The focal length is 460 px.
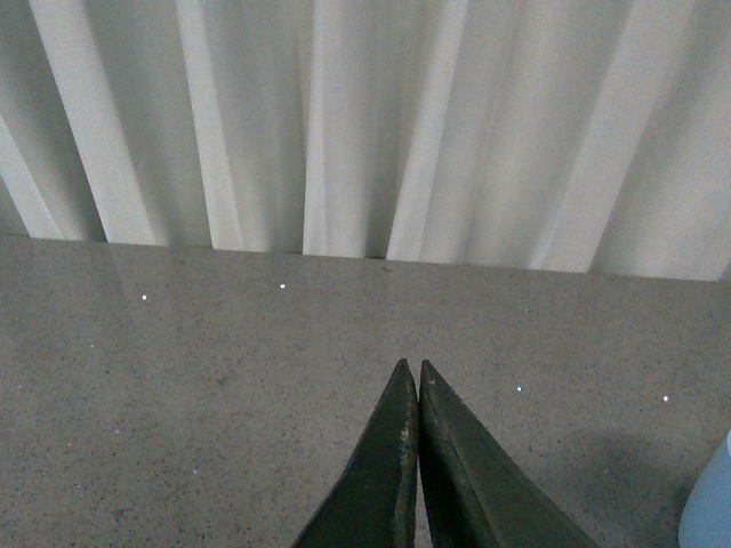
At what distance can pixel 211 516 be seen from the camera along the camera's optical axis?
333 millimetres

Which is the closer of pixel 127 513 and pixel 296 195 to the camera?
pixel 127 513

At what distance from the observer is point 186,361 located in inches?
18.43

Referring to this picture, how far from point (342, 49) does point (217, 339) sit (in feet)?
1.114

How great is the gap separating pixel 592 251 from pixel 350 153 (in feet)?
1.170

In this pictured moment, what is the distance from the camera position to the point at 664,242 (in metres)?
0.608

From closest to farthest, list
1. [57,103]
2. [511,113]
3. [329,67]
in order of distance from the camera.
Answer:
[329,67]
[511,113]
[57,103]

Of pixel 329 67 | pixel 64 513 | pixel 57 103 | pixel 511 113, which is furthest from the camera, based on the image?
pixel 57 103

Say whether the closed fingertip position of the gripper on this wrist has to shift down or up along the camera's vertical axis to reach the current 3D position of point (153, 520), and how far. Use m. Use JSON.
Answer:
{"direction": "down", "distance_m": 0.153}

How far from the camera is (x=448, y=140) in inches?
21.41

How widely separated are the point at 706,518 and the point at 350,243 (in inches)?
18.56

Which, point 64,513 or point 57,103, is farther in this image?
point 57,103

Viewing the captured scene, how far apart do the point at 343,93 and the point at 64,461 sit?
17.47 inches

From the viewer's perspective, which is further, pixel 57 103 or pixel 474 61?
pixel 57 103

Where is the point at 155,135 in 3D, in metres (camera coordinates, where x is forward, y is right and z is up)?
(0.582, -0.269, 0.187)

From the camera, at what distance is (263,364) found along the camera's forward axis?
46.9 centimetres

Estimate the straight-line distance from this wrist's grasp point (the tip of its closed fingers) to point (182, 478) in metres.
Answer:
0.327

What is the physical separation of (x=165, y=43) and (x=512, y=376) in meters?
0.532

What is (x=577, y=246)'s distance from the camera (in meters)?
0.618

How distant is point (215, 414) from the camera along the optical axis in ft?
1.349

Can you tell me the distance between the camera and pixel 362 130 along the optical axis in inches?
21.40

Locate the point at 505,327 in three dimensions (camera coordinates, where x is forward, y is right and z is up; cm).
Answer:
(53.3, 16.4, -5.4)

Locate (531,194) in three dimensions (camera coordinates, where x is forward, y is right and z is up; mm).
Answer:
(590, 216, 112)

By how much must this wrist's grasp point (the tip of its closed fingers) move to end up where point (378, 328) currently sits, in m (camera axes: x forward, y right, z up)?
(0.424, 0.007, -0.033)

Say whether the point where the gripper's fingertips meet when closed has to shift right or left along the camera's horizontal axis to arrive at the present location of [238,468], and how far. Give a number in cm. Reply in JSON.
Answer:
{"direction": "left", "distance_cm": 11.2}

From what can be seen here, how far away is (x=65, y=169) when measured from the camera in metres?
0.625

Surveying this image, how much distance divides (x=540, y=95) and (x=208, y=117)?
1.262 feet
